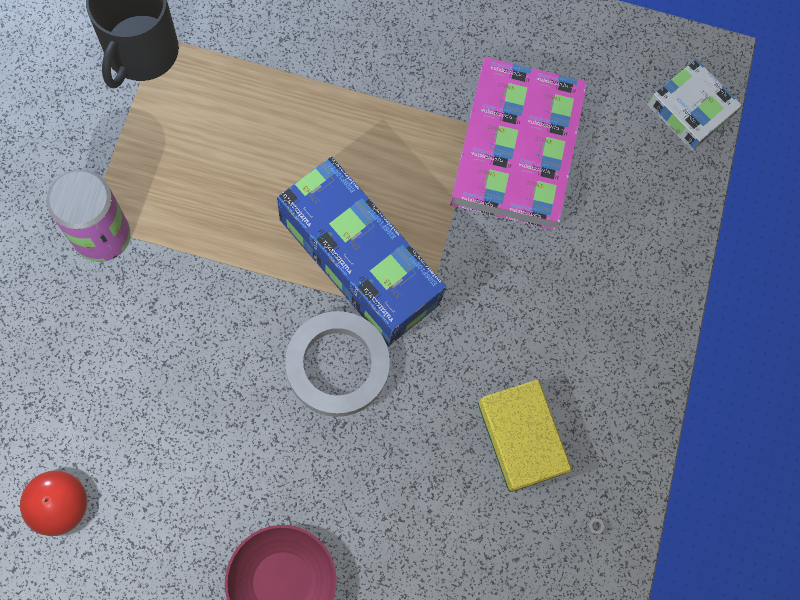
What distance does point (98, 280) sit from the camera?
119.8cm

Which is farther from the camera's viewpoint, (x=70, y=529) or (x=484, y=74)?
(x=484, y=74)

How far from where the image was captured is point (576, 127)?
49.51 inches

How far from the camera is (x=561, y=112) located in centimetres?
126.2

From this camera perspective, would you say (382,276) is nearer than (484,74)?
Yes

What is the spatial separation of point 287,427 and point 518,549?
0.286m

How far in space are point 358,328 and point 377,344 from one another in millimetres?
28

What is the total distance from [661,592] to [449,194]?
97.3 cm

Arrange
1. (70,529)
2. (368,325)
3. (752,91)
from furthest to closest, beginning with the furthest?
(752,91)
(368,325)
(70,529)

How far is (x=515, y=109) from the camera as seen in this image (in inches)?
49.55

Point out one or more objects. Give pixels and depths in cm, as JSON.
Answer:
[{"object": "book", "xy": [519, 144], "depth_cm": 124.7}, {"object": "can", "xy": [88, 215], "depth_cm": 108.8}]

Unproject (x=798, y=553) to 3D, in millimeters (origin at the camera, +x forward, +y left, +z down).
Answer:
(1898, -717, 456)

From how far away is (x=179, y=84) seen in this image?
4.156 feet

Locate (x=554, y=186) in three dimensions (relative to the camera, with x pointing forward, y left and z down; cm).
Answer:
(123.6, -18.1, -13.3)

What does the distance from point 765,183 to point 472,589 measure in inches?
50.04

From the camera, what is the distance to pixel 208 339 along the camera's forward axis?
3.898ft

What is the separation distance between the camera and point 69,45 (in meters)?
1.272

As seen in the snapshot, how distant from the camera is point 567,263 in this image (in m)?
1.242
